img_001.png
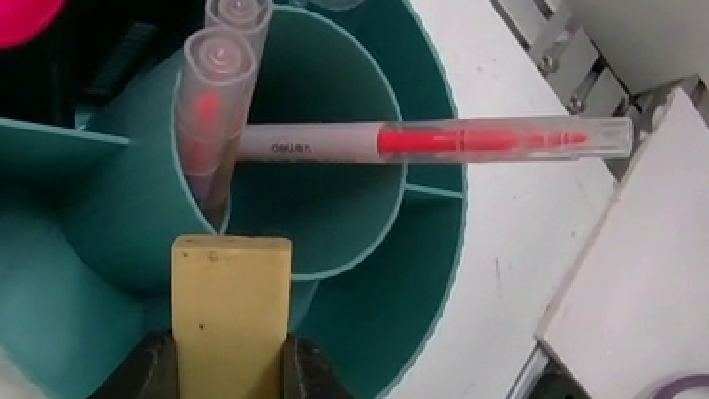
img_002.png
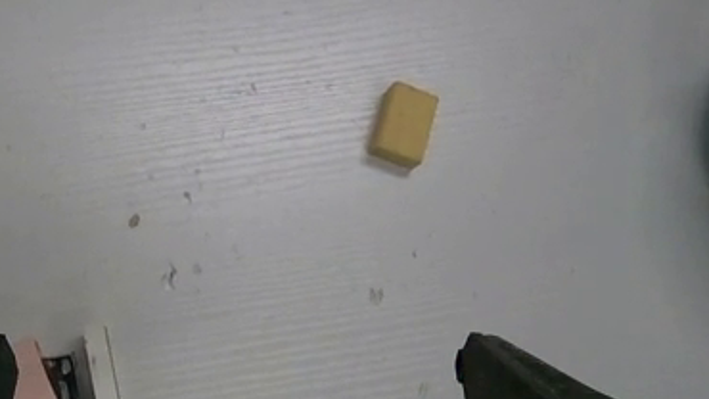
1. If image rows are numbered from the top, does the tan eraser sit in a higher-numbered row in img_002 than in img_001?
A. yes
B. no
B.
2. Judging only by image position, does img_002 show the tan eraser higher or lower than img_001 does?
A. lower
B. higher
B.
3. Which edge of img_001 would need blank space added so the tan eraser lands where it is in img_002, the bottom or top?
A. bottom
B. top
A.
